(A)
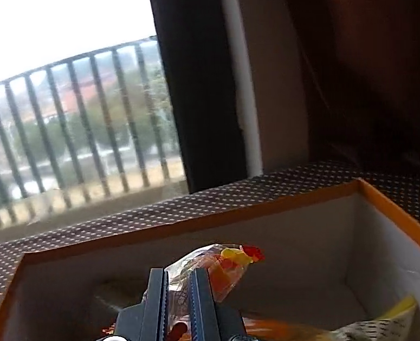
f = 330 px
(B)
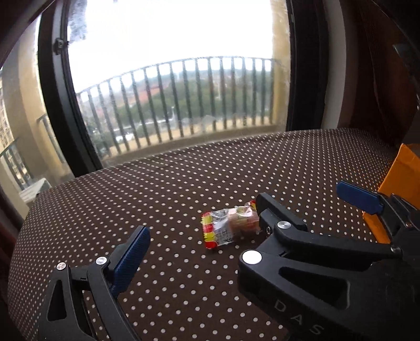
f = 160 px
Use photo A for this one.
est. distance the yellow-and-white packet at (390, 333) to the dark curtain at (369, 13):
37.6 cm
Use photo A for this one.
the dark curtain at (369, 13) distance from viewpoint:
37.3 cm
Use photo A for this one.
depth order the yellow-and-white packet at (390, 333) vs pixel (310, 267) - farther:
pixel (310, 267)
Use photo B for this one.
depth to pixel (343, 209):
18.7 cm
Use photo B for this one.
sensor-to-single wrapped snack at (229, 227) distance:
17.4 cm
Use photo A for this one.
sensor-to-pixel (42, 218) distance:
69.6 cm
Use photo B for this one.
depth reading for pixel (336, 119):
39.8 cm
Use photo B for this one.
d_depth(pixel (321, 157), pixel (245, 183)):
4.5 cm
